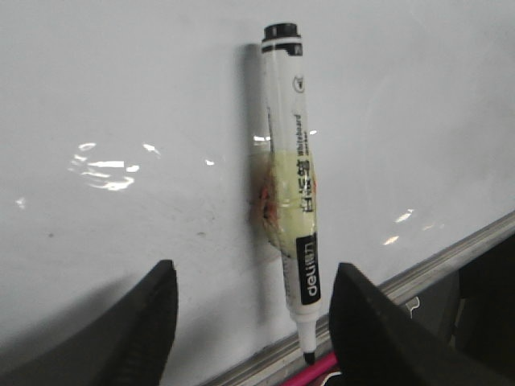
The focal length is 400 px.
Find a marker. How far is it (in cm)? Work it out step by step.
Pixel: (288, 195)
Edge pixels: (281, 23), (294, 320)
Size in the image = √((294 - 281)² + (320 - 23)²) = 297 px
Actual size ≈ 11.6 cm
Distance = focal length × actual size / size in the image = 400 × 11.6 / 297 = 15.6 cm
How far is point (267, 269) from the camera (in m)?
0.188
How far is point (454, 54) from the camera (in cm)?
27.2
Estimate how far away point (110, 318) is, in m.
0.081
